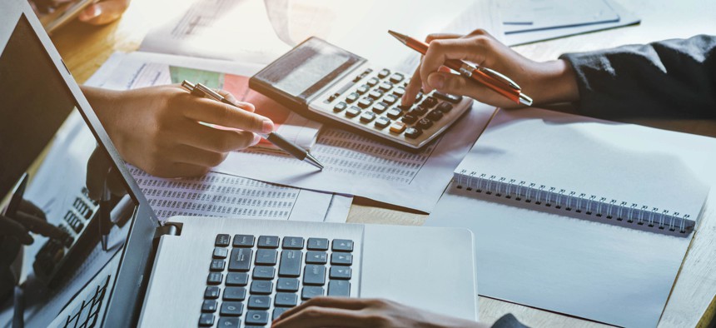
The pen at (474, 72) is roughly 0.4 inches across.
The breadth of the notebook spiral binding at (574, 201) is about 0.6 inches.
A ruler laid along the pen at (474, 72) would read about 5.3 inches.
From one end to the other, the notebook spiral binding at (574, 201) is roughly 7.2 inches.
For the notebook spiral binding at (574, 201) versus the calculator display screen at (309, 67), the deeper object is the calculator display screen.
